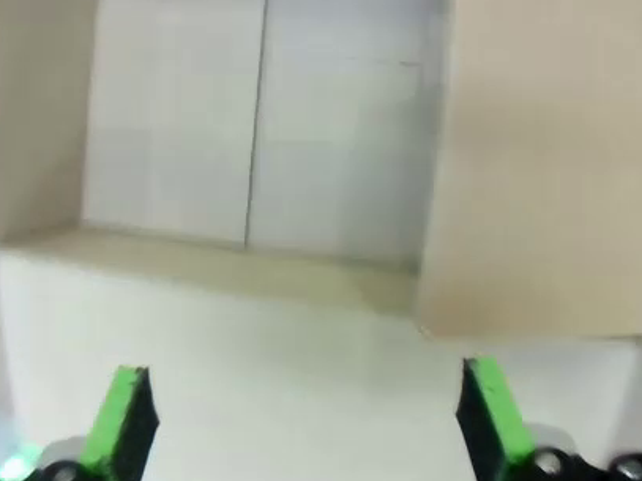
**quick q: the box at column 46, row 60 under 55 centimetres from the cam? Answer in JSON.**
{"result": true}

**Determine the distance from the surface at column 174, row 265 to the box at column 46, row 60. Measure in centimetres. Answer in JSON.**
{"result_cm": 15.4}

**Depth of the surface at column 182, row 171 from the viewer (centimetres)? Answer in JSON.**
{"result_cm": 36.4}

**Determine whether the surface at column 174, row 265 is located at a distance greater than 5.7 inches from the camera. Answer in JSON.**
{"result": true}

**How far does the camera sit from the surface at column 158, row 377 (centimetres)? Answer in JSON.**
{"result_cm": 29.2}

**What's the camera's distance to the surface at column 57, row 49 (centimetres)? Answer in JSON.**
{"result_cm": 32.3}

